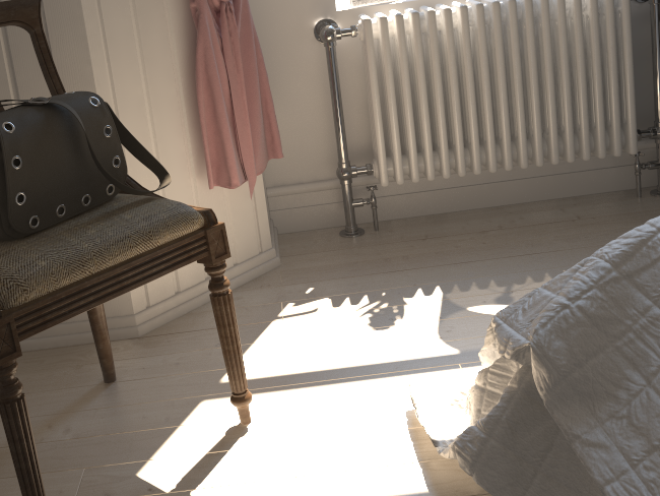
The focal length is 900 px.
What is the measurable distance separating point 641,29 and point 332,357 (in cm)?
152

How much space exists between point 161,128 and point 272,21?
64 cm

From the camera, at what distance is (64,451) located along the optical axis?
6.05ft

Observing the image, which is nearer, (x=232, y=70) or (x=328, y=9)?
(x=232, y=70)

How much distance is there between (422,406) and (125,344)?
856mm

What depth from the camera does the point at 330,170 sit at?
2.90 m

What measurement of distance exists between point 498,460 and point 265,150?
137 centimetres

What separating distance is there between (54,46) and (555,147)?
152 centimetres

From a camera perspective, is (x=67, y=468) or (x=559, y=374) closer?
(x=559, y=374)

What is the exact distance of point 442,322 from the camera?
2.22 m

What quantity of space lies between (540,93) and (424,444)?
1.41m

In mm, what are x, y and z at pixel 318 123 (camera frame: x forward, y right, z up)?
(2841, -36, 395)

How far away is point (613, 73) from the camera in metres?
2.70

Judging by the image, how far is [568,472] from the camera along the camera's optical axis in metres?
1.37

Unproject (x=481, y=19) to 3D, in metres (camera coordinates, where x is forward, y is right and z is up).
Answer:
(2.61, 0.45, 0.67)

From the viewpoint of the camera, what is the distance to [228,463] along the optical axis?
1754 mm

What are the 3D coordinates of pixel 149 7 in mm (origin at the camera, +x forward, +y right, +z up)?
(2187, -455, 604)

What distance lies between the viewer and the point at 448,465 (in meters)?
1.69

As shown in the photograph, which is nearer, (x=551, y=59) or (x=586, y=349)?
(x=586, y=349)

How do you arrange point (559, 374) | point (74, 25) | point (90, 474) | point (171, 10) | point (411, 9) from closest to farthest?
point (559, 374), point (90, 474), point (74, 25), point (171, 10), point (411, 9)

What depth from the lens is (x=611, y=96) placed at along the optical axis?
273cm

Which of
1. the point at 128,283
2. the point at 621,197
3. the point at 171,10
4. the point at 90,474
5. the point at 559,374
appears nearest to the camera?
the point at 559,374

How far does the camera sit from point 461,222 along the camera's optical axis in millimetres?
2868
